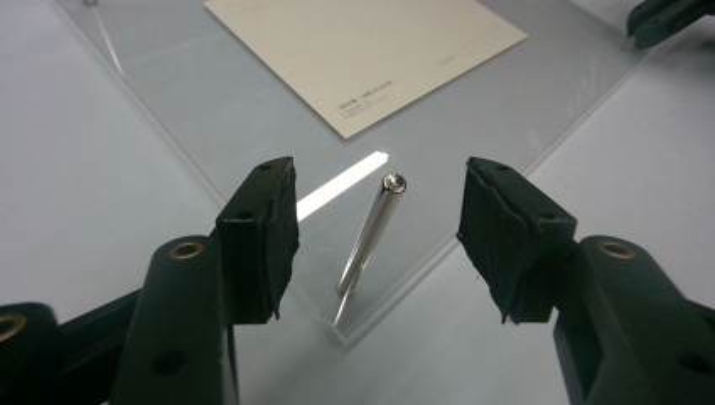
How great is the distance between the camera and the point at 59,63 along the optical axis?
0.587 ft

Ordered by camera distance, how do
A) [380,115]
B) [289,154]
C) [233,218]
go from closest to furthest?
[233,218] < [289,154] < [380,115]

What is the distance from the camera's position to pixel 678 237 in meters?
0.186

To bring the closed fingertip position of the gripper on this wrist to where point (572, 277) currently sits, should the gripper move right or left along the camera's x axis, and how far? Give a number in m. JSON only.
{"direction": "right", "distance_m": 0.039}

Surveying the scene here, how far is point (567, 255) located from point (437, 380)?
74 millimetres

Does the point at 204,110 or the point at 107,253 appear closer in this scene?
the point at 107,253

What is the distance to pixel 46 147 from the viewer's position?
0.499 ft

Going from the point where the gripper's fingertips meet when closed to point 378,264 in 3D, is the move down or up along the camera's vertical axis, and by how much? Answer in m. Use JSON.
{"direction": "down", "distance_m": 0.029}

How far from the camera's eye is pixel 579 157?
207mm

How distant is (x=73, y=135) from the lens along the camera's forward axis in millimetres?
157

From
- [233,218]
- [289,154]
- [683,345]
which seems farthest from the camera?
[289,154]

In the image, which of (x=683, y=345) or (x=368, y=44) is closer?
(x=683, y=345)

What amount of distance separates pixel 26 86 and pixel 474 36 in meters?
0.261

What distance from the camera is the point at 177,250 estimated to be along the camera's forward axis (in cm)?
7.3

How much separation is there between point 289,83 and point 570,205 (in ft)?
0.526

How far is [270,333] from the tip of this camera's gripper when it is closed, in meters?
0.064

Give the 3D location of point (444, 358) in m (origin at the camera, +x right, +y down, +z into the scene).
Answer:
(0.031, 0.056, 0.132)

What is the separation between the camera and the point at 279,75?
0.659ft

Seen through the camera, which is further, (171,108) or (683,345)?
(171,108)

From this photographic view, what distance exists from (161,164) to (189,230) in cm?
3.6

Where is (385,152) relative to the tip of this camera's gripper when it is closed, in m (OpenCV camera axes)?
(0.009, -0.020, 0.075)

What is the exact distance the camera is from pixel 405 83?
0.216 m

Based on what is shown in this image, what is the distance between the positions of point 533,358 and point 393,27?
212 mm

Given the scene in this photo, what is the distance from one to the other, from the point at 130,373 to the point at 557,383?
0.141 meters

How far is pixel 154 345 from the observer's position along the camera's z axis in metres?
0.053

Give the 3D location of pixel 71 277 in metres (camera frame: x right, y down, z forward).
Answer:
(-0.099, 0.026, 0.125)

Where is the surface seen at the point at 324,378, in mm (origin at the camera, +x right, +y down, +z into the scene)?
(-11, 59, 122)
